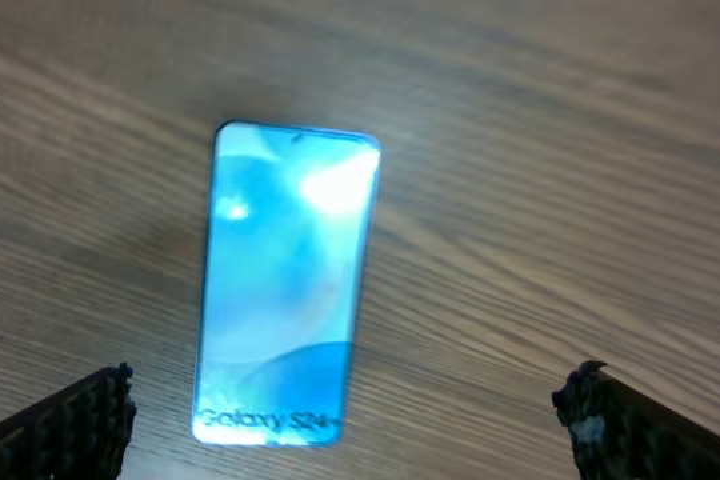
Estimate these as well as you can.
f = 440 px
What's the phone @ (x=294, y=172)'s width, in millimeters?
74
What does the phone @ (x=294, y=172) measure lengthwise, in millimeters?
157
